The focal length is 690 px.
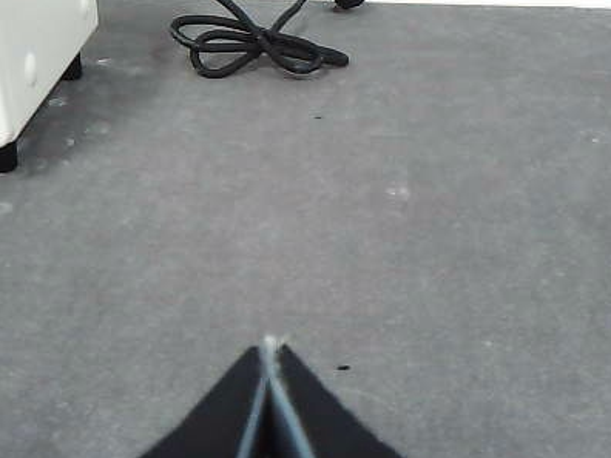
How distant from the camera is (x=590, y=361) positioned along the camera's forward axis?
0.307m

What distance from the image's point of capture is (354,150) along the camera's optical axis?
0.456m

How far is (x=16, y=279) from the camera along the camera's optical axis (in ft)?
1.060

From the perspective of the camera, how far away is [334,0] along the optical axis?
727 millimetres

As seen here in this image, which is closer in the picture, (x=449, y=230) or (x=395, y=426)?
(x=395, y=426)

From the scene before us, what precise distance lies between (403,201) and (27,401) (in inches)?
9.16

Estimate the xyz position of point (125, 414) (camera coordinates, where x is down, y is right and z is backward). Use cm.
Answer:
(7.1, -6.9, -26.4)

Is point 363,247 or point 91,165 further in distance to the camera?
point 91,165

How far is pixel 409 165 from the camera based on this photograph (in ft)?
1.456

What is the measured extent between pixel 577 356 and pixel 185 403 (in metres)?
0.170

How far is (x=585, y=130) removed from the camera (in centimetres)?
50.1

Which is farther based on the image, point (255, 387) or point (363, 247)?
point (363, 247)

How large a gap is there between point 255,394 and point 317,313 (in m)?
0.214

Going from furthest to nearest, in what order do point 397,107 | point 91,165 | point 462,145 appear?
point 397,107, point 462,145, point 91,165

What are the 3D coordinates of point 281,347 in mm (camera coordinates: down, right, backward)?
(22, -5, -130)

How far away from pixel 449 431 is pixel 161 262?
0.520 feet

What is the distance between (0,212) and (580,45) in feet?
1.727

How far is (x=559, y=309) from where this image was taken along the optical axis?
0.335 meters

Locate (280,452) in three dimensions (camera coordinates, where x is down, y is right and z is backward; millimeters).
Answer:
(34, -4, -107)

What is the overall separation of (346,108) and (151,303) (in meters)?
0.252

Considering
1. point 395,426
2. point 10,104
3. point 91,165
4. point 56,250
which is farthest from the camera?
point 91,165

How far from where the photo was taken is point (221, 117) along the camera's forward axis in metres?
0.486

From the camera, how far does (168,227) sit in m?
0.368
